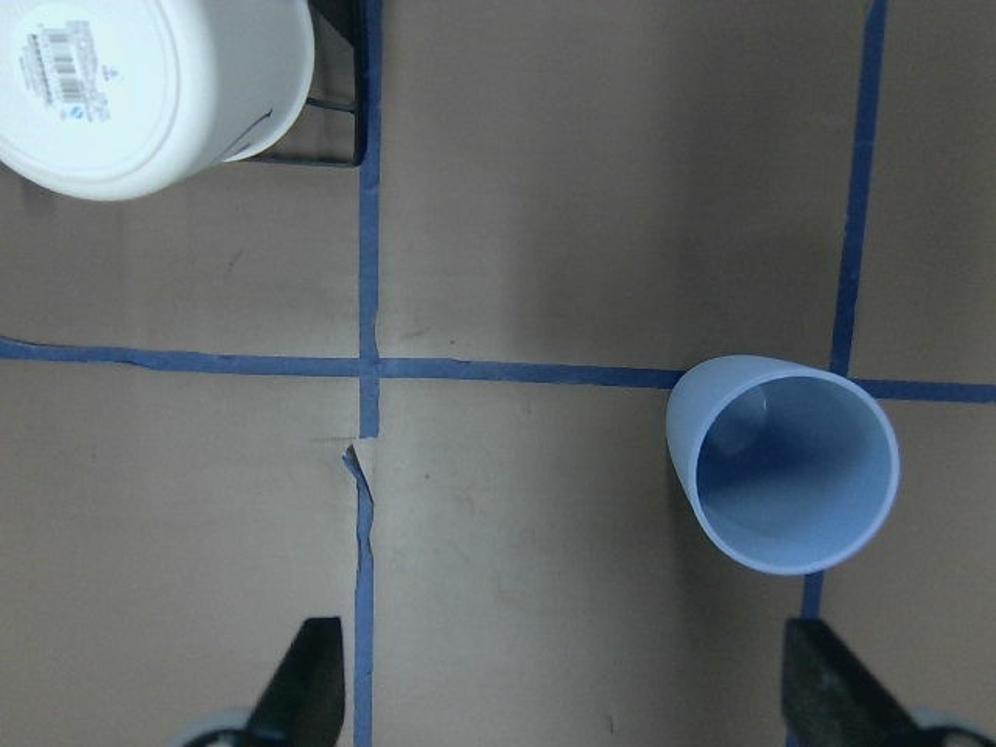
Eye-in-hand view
How far should you strafe to line up with the cup at (783, 450) (cm)? Format: JSON Count right as positive. -> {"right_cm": 12.3}
With 40 centimetres more along my pointing direction, would I still be short of the cup at (783, 450)? Format: JSON -> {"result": false}
